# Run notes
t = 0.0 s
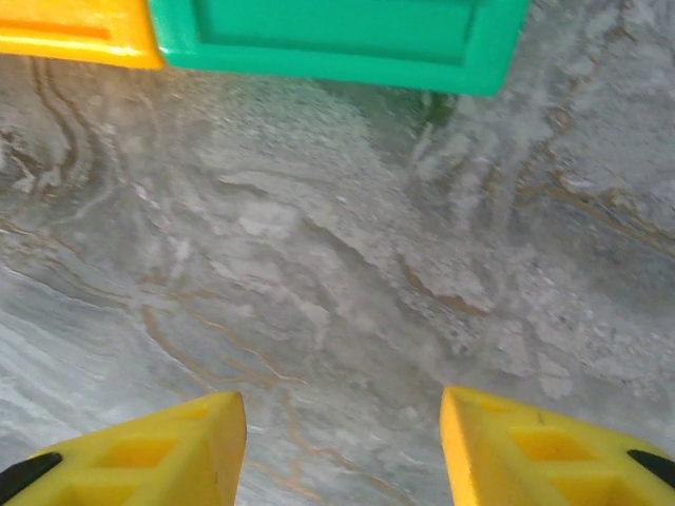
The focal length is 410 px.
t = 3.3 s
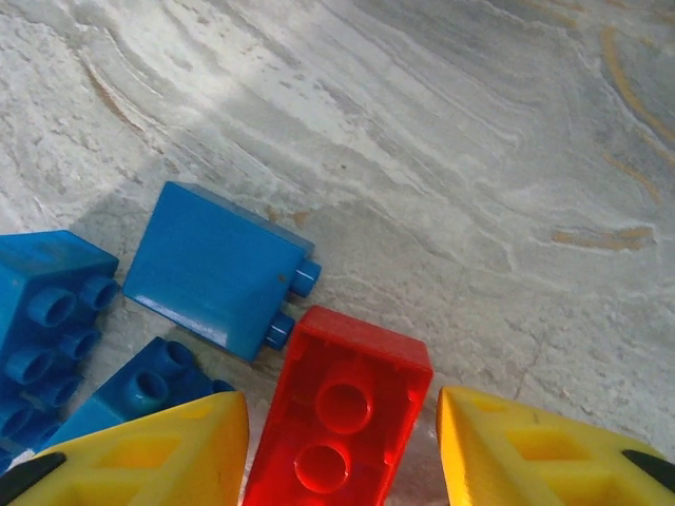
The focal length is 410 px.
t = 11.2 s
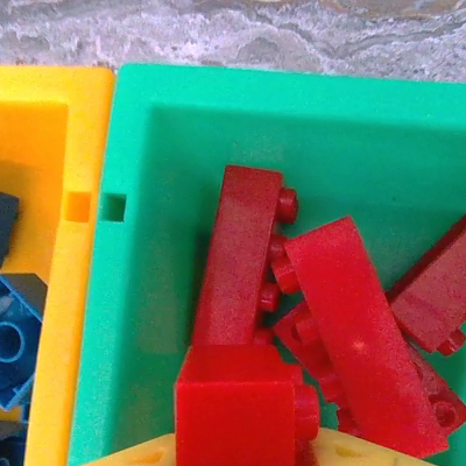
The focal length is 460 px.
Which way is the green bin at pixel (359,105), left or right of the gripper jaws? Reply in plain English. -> Pretty sure it's right.
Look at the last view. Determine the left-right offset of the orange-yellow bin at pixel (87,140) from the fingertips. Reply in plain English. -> For the orange-yellow bin at pixel (87,140): 3.8 centimetres left.
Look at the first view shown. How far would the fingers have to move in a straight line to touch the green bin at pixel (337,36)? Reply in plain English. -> It's 11.6 centimetres.
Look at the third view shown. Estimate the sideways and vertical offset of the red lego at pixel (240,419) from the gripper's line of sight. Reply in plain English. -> Move the gripper 0.2 centimetres left and 2.0 centimetres up.
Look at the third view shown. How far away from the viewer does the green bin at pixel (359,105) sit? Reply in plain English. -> It's 9.6 centimetres away.
